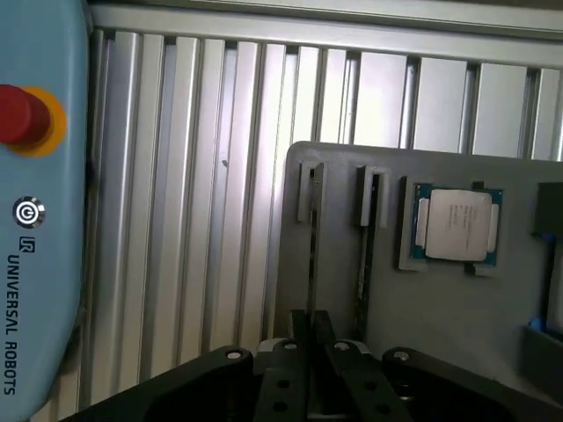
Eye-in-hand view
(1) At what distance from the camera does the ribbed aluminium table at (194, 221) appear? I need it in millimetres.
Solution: Around 229 millimetres.
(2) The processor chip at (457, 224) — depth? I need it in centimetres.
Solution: Maybe 21.0 centimetres.
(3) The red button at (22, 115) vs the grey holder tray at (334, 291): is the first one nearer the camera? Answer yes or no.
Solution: Yes
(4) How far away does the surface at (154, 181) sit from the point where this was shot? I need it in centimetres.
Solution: Close to 22.9 centimetres.
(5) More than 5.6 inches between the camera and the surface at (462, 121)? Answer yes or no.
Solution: Yes
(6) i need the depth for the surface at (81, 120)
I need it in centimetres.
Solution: 19.2 centimetres.
